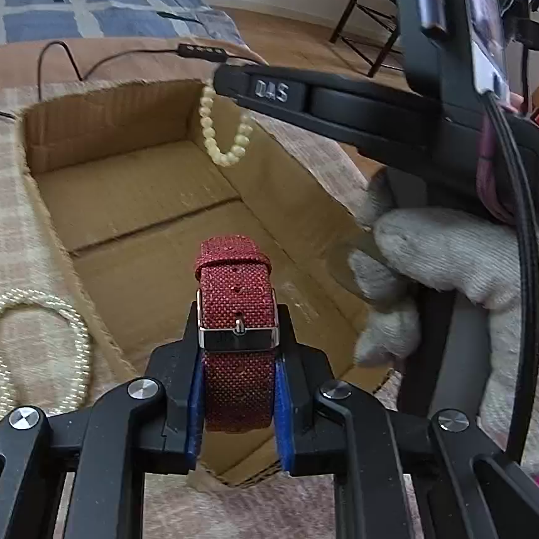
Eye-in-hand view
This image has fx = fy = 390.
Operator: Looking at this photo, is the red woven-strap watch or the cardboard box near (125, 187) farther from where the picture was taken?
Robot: the cardboard box
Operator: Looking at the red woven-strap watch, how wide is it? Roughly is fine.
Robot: 19 millimetres
